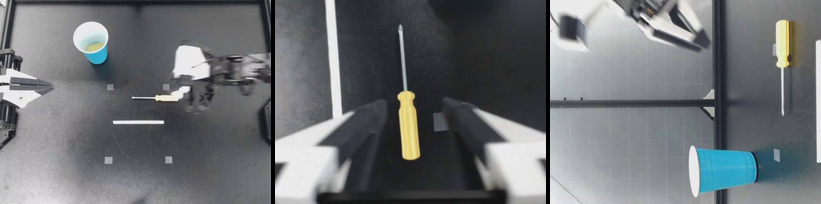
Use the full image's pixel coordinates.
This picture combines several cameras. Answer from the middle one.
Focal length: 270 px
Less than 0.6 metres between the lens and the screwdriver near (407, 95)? yes
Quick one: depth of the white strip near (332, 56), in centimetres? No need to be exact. Looks like 28 centimetres.
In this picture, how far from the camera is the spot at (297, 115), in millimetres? The camera is 272 millimetres from the spot at (297, 115).
